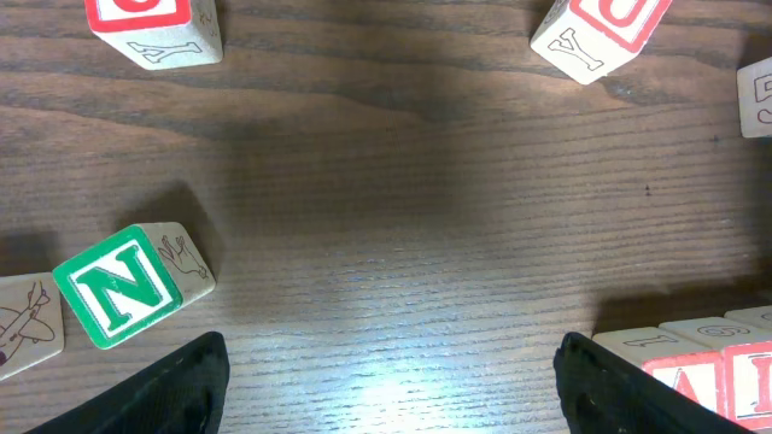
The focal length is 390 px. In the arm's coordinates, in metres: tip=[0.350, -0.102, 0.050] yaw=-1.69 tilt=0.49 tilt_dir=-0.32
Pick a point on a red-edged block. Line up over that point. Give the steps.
Red-edged block: at (746, 357)
Going straight down, the gripper lands at: (369, 307)
Error right in the picture ≈ 0.132 m
Error up in the picture ≈ -0.013 m
Picture right, in the arm's axes = (cos(yaw), sin(yaw)) = (cos(-1.69), sin(-1.69)) = (-0.119, -0.993)
Picture up, in the arm's axes = (-sin(yaw), cos(yaw)) = (0.993, -0.119)
Move = error right * picture right + error up * picture up = 0.132 * (-0.119, -0.993) + (-0.013) * (0.993, -0.119) = (-0.029, -0.130) m
New position = tip + move = (0.350, -0.102) + (-0.029, -0.130) = (0.321, -0.232) m
Distance to move = sqrt((-0.029)^2 + (-0.130)^2) = 0.133 m
Lined up before moving (within 0.02 m)? 0.133 >= 0.02, so no
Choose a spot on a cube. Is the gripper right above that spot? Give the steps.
Cube: at (30, 303)
Going straight down, the gripper lands at: (369, 307)
Error right in the picture ≈ -0.114 m
Error up in the picture ≈ 0.005 m
Picture right, in the arm's axes = (cos(yaw), sin(yaw)) = (cos(-1.69), sin(-1.69)) = (-0.119, -0.993)
Picture up, in the arm's axes = (-sin(yaw), cos(yaw)) = (0.993, -0.119)
Move = error right * picture right + error up * picture up = -0.114 * (-0.119, -0.993) + 0.005 * (0.993, -0.119) = (0.019, 0.113) m
New position = tip + move = (0.350, -0.102) + (0.019, 0.113) = (0.369, 0.011) m
Distance to move = sqrt(0.019^2 + 0.113^2) = 0.115 m
Lined up (within 0.02 m)? 0.115 >= 0.02, so no
